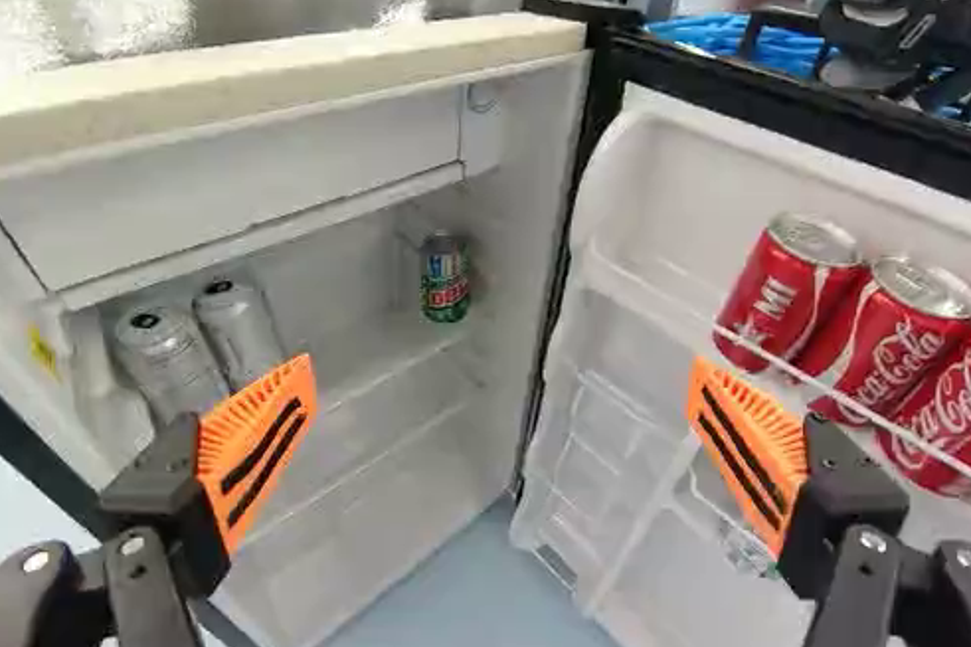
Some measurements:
proximity winner the dark can at (795, 276) vs the fridge at (84, 141): fridge
real length of the dark can at (795, 276) (centimetres): 9.0
measured distance the fridge at (84, 141) to the dark can at (795, 276) (centimetres): 37.4
